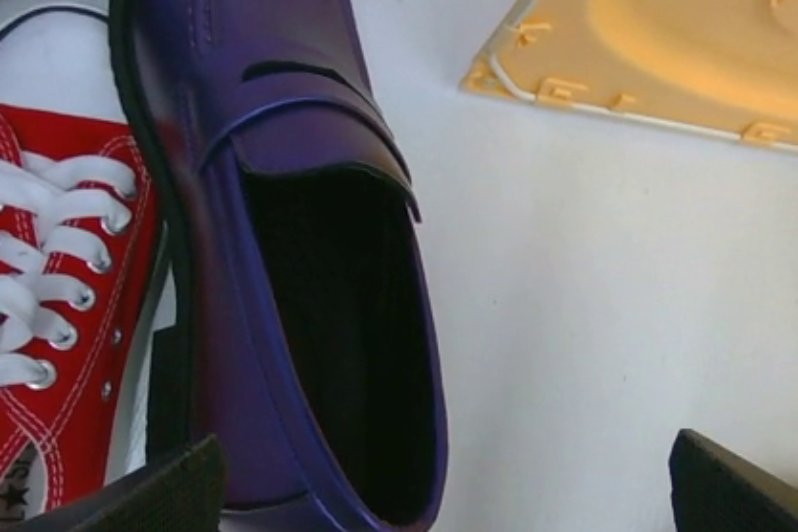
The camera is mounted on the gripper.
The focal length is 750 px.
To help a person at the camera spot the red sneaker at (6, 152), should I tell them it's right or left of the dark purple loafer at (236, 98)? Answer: Left
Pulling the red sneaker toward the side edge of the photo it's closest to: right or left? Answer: Left
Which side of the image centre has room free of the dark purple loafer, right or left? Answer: Right
